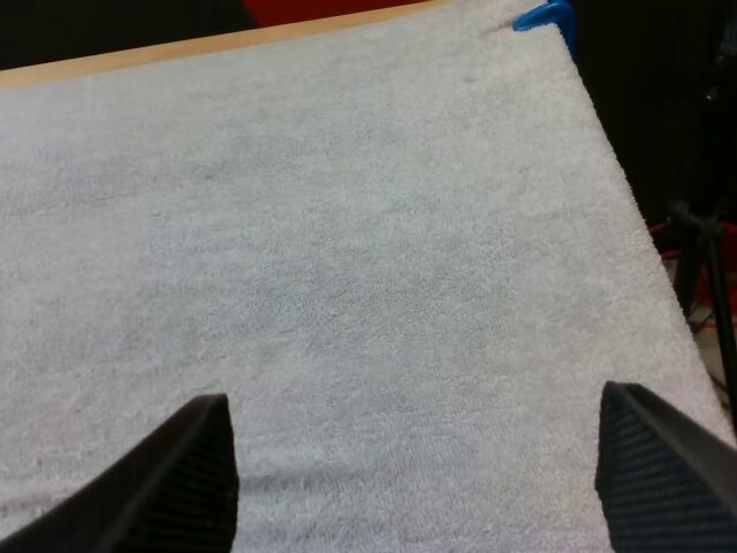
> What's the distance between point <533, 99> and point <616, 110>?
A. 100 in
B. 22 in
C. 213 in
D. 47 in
B. 22 in
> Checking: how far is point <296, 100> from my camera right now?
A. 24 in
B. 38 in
A. 24 in
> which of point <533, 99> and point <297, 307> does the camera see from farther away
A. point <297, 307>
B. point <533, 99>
B. point <533, 99>
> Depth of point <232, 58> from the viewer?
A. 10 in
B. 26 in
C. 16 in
B. 26 in
